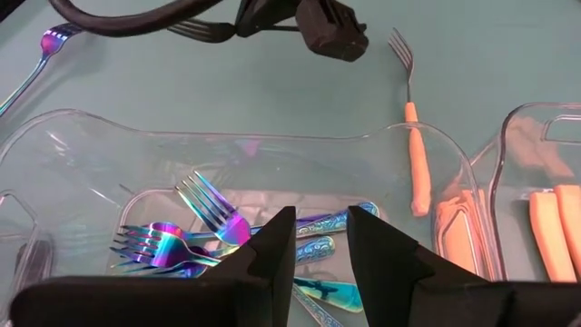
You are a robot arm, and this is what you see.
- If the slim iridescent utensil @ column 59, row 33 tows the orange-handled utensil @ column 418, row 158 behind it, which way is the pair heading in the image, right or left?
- Left
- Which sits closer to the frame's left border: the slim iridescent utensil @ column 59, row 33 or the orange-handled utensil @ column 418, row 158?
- The slim iridescent utensil
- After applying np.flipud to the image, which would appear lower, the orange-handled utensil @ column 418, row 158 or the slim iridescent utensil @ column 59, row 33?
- The slim iridescent utensil
